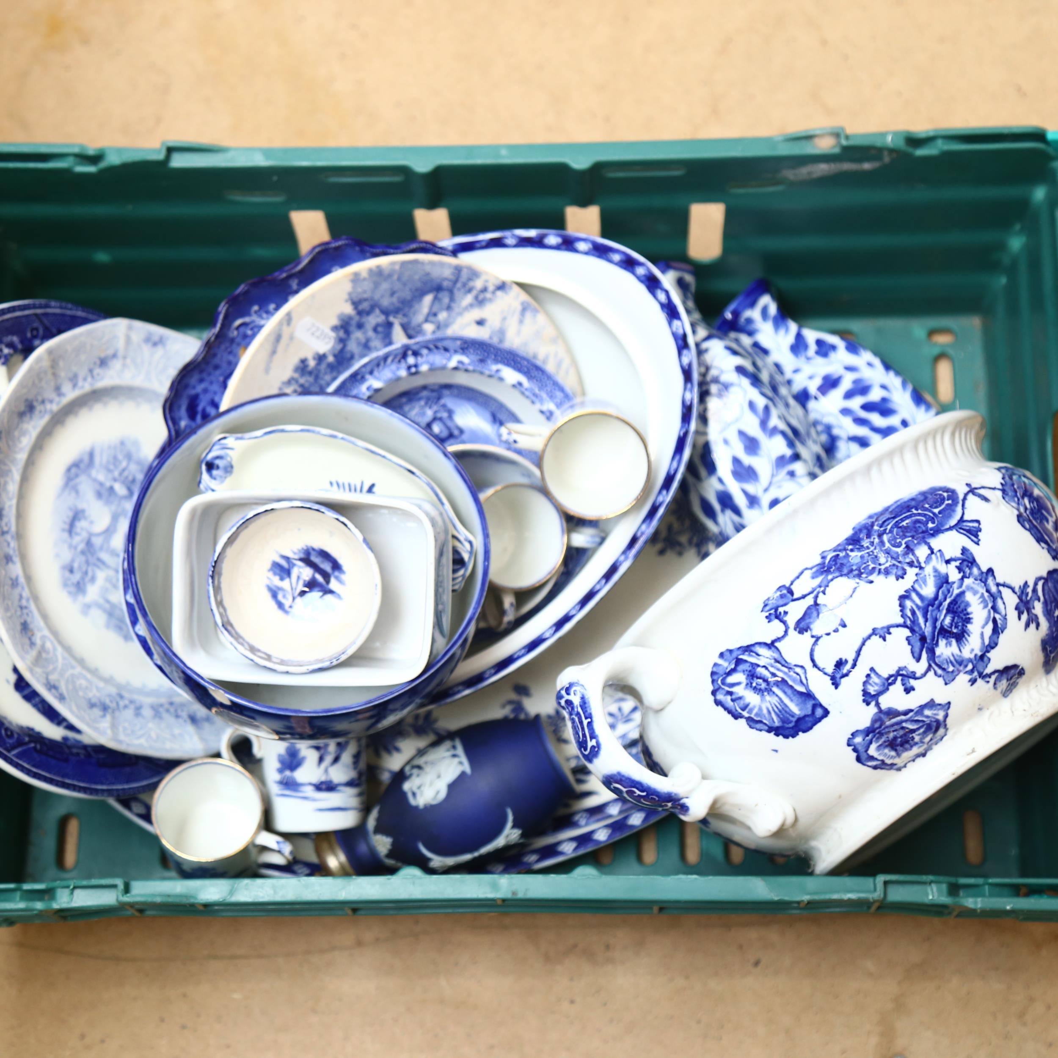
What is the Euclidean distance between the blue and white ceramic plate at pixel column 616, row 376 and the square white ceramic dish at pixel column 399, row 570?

around 7.7in

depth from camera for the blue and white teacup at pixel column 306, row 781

around 34.0in

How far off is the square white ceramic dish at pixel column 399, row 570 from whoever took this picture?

around 32.4in

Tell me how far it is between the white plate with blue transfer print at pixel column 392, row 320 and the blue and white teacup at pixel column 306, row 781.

around 10.2in

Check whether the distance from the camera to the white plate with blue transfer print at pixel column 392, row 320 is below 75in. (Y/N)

Y

